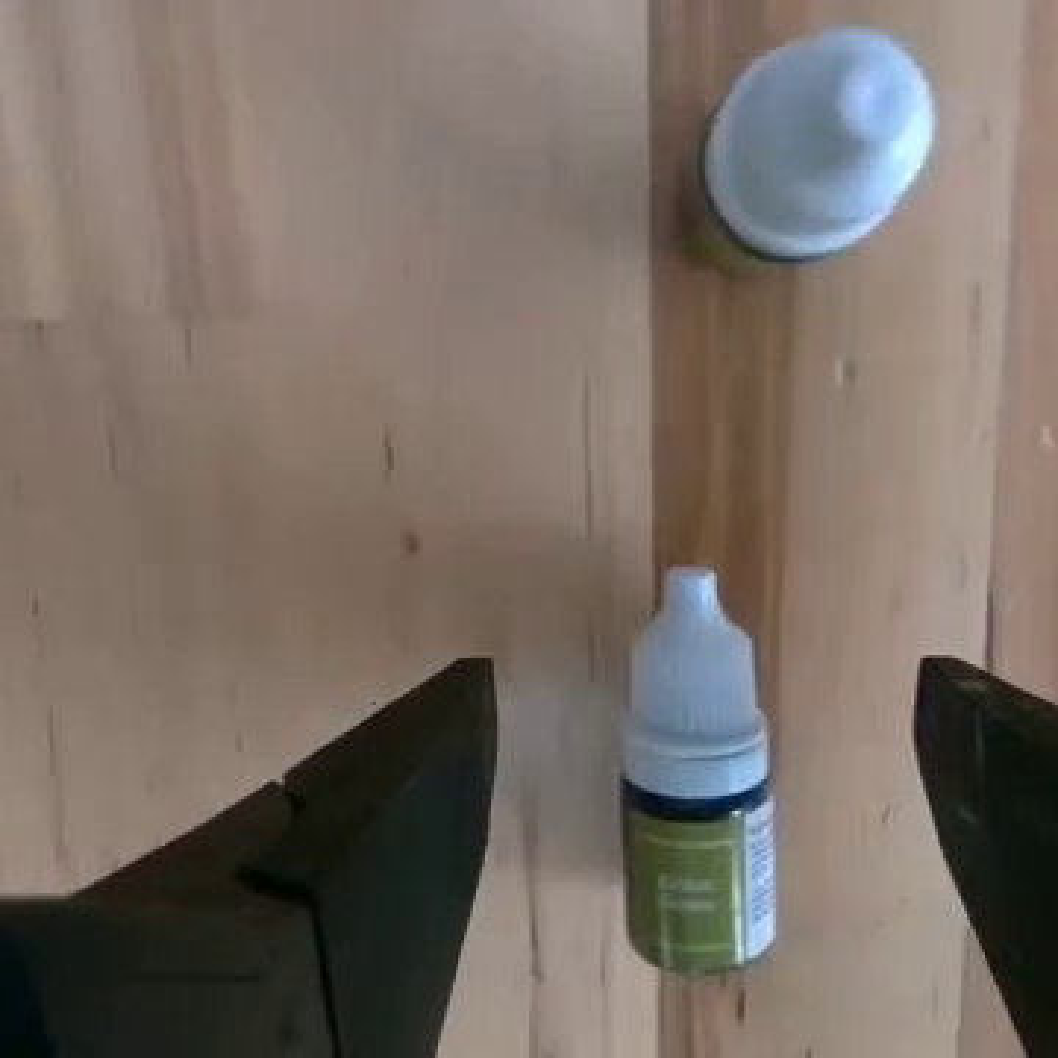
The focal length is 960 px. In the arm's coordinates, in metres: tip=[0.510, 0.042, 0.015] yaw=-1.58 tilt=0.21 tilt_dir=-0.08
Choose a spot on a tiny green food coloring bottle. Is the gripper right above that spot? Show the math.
Tiny green food coloring bottle: pixel (692, 853)
Going straight down, the gripper lands at: (718, 689)
Gap right in the image ≈ -0.004 m
Gap up in the image ≈ -0.019 m
Image right, in the arm's axes = (cos(yaw), sin(yaw)) = (cos(-1.58), sin(-1.58)) = (-0.009, -1.000)
Image up, in the arm's axes = (-sin(yaw), cos(yaw)) = (1.000, -0.009)
Move = gap right × image right + gap up × image up = -0.004 × (-0.009, -1.000) + (-0.019) × (1.000, -0.009) = (-0.019, 0.004) m
New position = tip + move = (0.510, 0.042) + (-0.019, 0.004) = (0.491, 0.046) m
Length of the move = √((-0.019)² + 0.004²) = 0.019 m
Lined up (within 0.02 m)? 0.019 < 0.02, so yes
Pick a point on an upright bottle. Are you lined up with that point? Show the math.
Upright bottle: pixel (818, 142)
Going straight down, the gripper lands at: (718, 689)
Gap right in the image ≈ 0.004 m
Gap up in the image ≈ 0.053 m
Image right, in the arm's axes = (cos(yaw), sin(yaw)) = (cos(-1.58), sin(-1.58)) = (-0.009, -1.000)
Image up, in the arm's axes = (-sin(yaw), cos(yaw)) = (1.000, -0.009)
Move = gap right × image right + gap up × image up = 0.004 × (-0.009, -1.000) + 0.053 × (1.000, -0.009) = (0.053, -0.004) m
New position = tip + move = (0.510, 0.042) + (0.053, -0.004) = (0.563, 0.038) m
Length of the move = √(0.053² + (-0.004)²) = 0.053 m
Lined up (within 0.02 m)? 0.053 ≥ 0.02, so no
